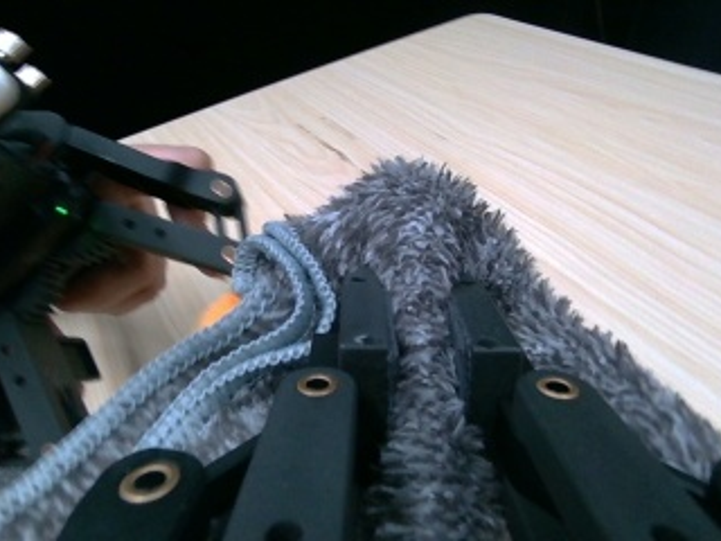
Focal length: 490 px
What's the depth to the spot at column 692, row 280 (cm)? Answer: That's 27 centimeters.
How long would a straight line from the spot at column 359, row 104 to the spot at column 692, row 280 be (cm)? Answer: roughly 33 centimeters
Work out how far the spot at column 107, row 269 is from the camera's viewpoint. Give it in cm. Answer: Maybe 18 centimeters.
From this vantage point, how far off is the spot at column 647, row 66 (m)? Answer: That's 0.48 meters.
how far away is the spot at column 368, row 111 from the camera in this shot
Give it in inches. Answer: Roughly 19 inches from the viewpoint.
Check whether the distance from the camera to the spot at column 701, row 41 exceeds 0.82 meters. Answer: yes
